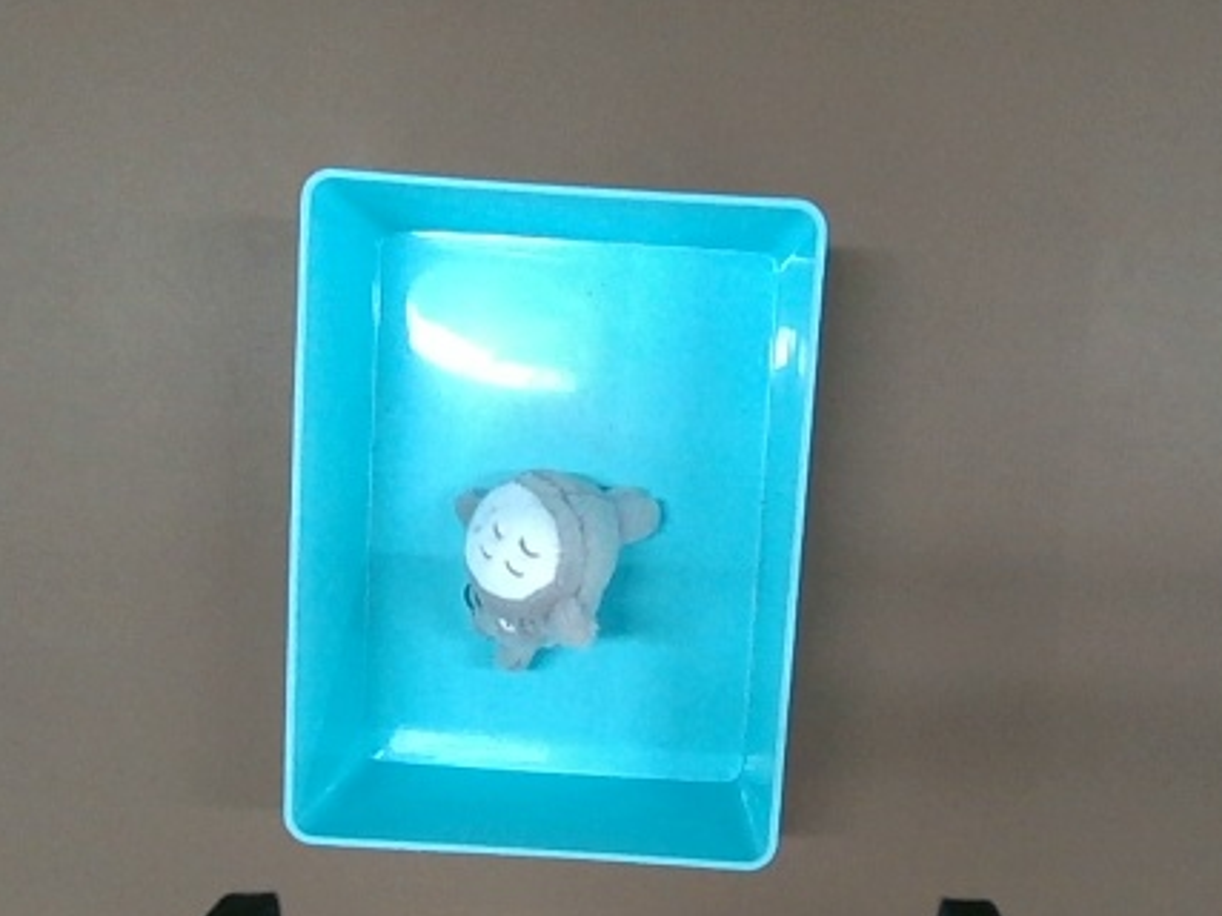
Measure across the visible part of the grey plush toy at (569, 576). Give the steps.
True size ~ 9.2 cm
Endpoints: (536, 470), (590, 641)
Size in the image = sqrt((590 - 536)**2 + (641 - 470)**2) = 179 px
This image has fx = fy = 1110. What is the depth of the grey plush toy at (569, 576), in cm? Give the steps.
Depth = focal length * true size / size in the image = 1110 * 9.2 / 179 = 57.1 cm
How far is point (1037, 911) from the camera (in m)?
0.66
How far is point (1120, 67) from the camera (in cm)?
60.2
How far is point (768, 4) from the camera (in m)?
0.60
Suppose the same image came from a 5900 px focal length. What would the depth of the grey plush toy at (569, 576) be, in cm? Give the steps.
Depth = focal length * true size / size in the image = 5900 * 9.2 / 179 = 303.2 cm
